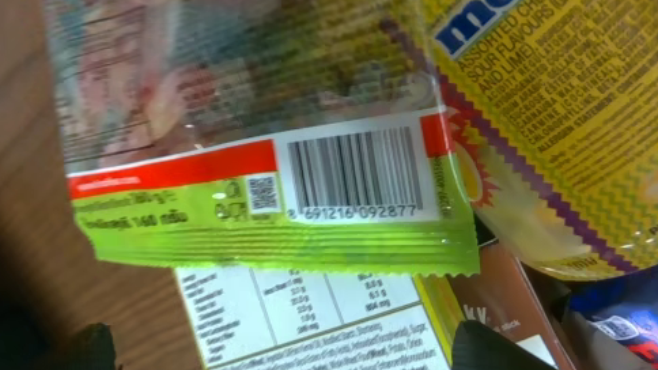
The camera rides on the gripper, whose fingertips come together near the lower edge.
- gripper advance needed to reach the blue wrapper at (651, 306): 23 mm
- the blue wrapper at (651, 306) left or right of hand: Right
